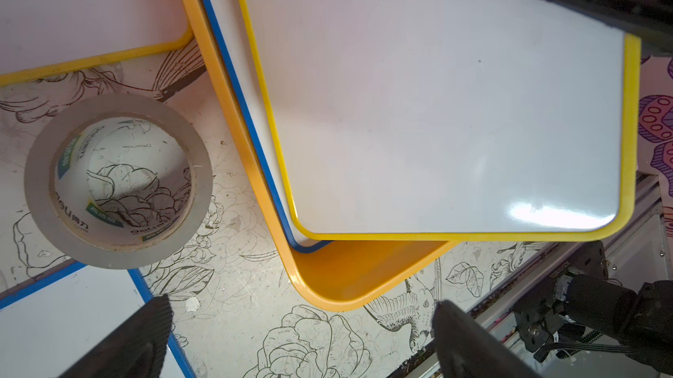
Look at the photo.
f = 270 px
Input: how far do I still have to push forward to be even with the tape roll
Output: Roughly 12.2 cm.
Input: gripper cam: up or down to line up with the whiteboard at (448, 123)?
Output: Up.
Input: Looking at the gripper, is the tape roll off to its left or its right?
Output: Left.
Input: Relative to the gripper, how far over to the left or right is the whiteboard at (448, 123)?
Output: Right 7.9 cm.
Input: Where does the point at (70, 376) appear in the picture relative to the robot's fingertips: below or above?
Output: Below.
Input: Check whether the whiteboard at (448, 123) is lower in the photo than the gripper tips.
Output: No.
